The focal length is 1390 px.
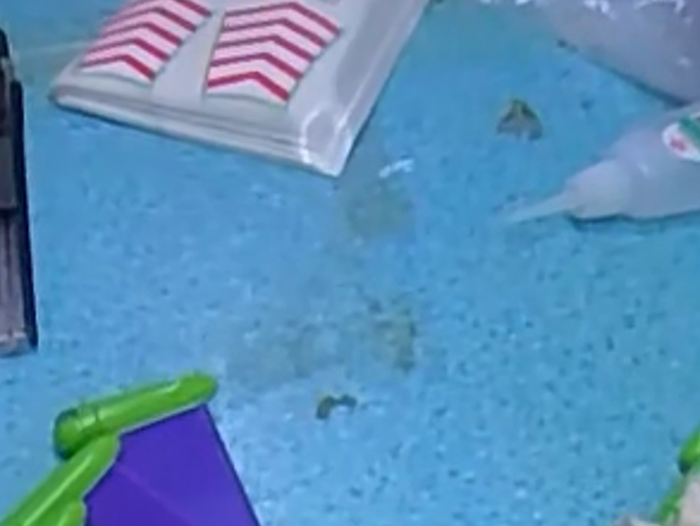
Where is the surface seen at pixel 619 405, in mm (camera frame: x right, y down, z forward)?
(74, 39, 386)

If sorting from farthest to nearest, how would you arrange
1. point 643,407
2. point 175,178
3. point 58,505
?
point 175,178
point 643,407
point 58,505

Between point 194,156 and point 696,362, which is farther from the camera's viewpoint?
point 194,156

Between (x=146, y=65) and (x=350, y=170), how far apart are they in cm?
8.2

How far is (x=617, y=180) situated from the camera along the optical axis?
0.429 m

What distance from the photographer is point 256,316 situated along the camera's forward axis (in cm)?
40.5

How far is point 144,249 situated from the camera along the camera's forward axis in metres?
0.423

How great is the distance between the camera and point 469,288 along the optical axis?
0.413m

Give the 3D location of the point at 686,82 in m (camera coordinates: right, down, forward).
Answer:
(0.114, -0.061, 0.474)

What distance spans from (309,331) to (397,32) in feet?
0.464

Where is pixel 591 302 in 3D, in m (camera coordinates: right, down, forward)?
(0.070, 0.011, 0.409)

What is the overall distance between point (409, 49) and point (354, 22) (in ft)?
0.098

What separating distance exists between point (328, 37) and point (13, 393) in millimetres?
163

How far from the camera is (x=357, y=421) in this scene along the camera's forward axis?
0.378 meters

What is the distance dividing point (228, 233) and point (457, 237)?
7.1 centimetres

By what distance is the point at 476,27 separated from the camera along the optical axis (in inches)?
20.10

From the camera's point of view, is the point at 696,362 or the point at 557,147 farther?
the point at 557,147

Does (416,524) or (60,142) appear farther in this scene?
(60,142)

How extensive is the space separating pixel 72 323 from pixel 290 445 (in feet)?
0.254

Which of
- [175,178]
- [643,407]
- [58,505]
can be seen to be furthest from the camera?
[175,178]

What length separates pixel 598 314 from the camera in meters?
0.406

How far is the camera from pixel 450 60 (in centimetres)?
49.6

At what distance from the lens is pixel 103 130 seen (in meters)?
0.460
